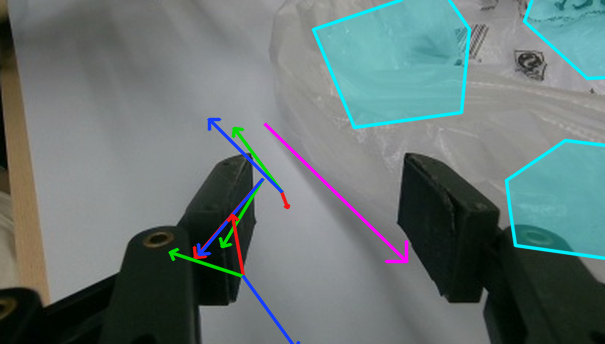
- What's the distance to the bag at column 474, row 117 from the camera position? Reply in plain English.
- The bag at column 474, row 117 has a depth from the camera of 161 millimetres.
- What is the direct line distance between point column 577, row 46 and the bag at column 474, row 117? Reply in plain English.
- The estimated distance from the bag at column 474, row 117 to point column 577, row 46 is 74 millimetres.
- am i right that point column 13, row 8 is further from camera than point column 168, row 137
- yes
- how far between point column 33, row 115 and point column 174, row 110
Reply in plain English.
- The 3D distance between point column 33, row 115 and point column 174, row 110 comes to 118 millimetres.
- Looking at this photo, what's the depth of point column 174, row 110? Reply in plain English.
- Measured from the camera, point column 174, row 110 is 214 millimetres away.
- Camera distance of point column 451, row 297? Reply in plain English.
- Looking through the camera, point column 451, row 297 is about 78 millimetres away.
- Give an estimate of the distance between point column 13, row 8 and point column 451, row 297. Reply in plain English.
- Point column 13, row 8 and point column 451, row 297 sit about 448 millimetres from each other.
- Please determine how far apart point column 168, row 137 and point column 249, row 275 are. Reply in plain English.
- In the real scene, point column 168, row 137 and point column 249, row 275 are separated by 104 millimetres, point to point.
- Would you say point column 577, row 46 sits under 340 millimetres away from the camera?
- yes
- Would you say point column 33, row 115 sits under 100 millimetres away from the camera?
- no
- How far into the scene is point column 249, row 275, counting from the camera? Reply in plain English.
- The distance from the camera to point column 249, row 275 is 153 millimetres.
